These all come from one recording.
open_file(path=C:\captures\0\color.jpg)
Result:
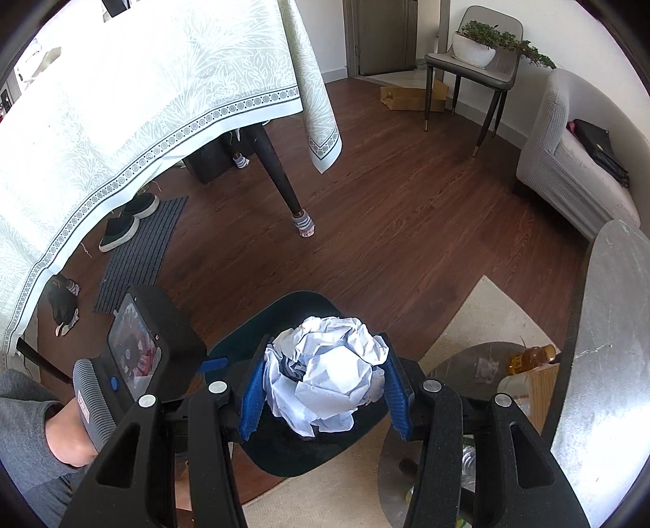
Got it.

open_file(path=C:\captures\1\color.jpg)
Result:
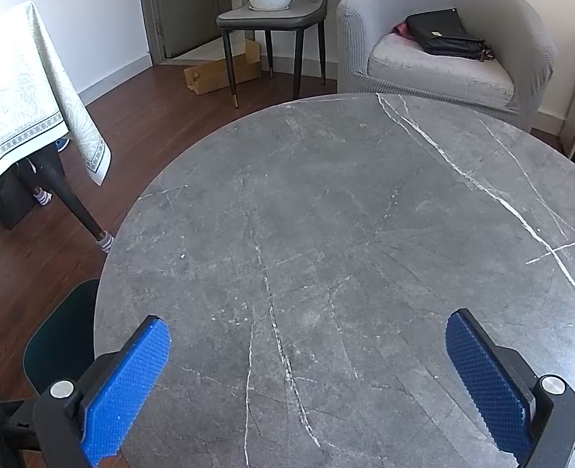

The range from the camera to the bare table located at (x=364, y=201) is 26.6 centimeters.
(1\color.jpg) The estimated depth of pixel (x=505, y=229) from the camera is 23.7 centimeters.
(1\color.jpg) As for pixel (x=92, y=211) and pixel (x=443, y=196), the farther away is pixel (x=92, y=211).
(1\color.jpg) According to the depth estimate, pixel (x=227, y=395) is 16.9 centimeters from the camera.
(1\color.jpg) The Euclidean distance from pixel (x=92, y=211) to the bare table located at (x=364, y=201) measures 110.5 centimeters.
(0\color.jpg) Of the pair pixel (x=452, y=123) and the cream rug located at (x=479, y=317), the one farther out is pixel (x=452, y=123).
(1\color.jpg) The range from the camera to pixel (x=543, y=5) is 94.6 centimeters.
